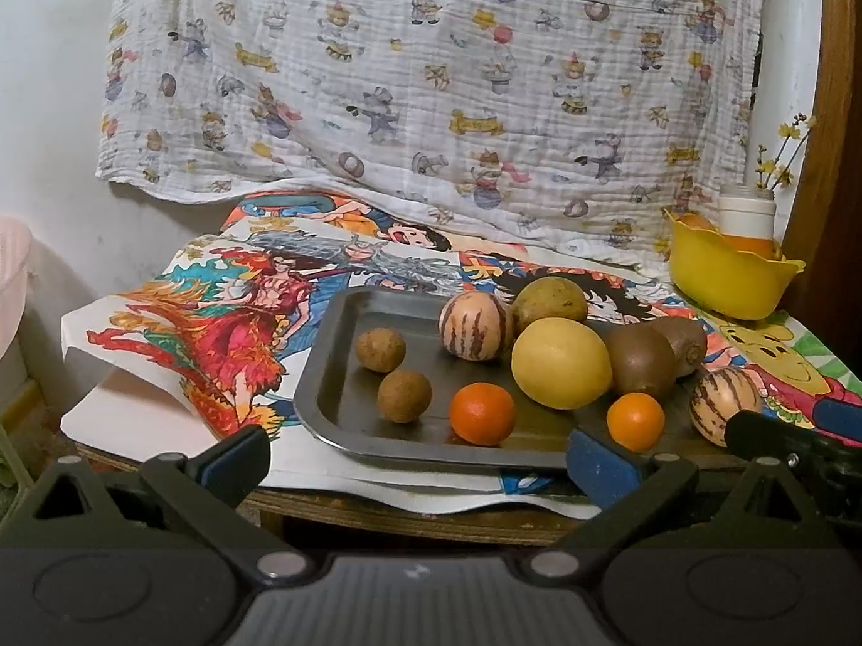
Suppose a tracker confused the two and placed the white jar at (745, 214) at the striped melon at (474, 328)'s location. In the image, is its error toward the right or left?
Left
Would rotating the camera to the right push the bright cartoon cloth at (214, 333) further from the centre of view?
Yes
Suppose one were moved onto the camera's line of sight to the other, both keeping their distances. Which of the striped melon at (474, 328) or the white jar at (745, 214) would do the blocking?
The striped melon
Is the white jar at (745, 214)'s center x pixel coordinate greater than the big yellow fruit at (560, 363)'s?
Yes
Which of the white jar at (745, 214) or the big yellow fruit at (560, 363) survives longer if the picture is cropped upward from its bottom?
The white jar
